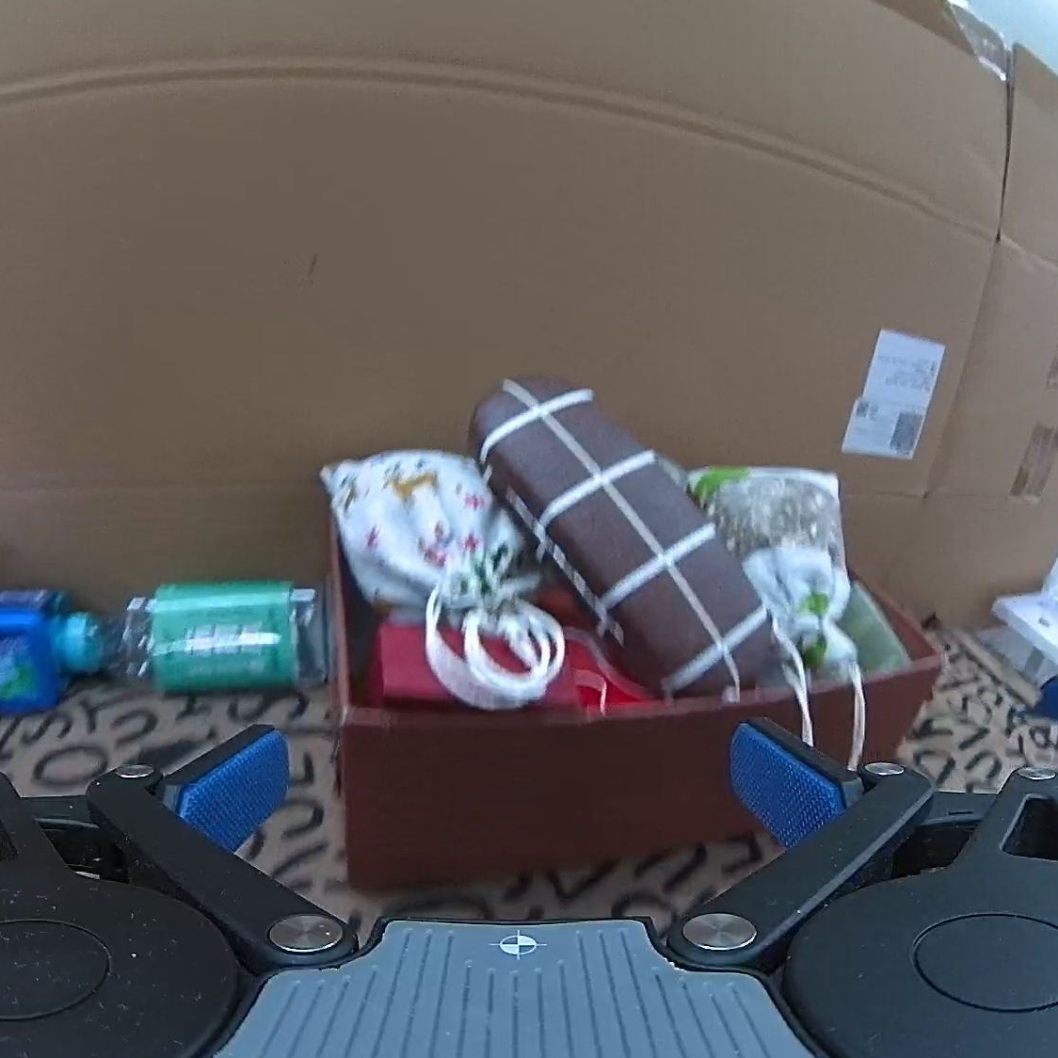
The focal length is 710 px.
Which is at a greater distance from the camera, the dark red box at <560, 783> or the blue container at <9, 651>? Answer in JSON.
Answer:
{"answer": "blue container"}
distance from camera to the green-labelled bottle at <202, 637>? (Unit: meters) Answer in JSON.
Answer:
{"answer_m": 0.347}
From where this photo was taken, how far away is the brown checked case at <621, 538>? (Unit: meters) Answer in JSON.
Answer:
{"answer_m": 0.264}
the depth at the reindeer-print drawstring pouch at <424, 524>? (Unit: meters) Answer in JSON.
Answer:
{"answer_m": 0.270}
